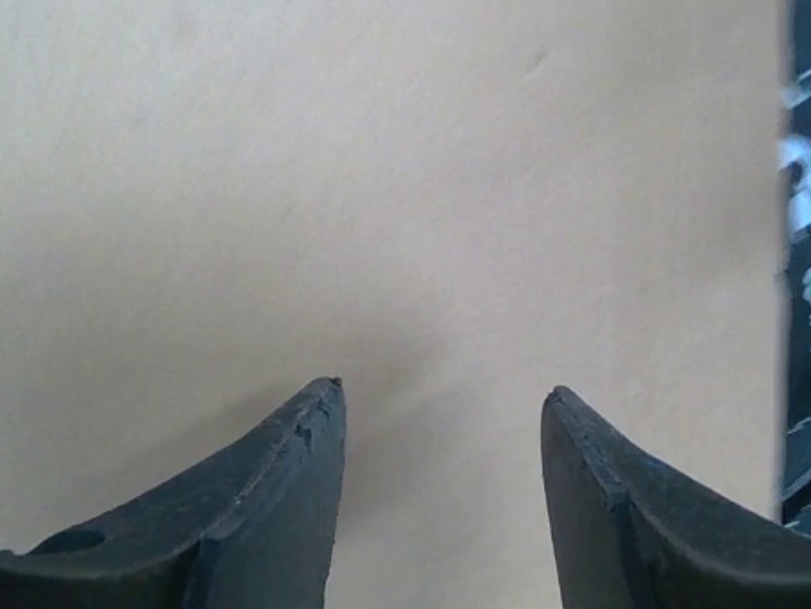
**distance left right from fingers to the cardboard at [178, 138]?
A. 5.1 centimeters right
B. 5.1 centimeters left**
B

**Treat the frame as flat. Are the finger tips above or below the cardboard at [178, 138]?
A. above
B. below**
B

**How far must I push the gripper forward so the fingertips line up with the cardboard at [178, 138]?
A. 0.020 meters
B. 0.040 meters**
B

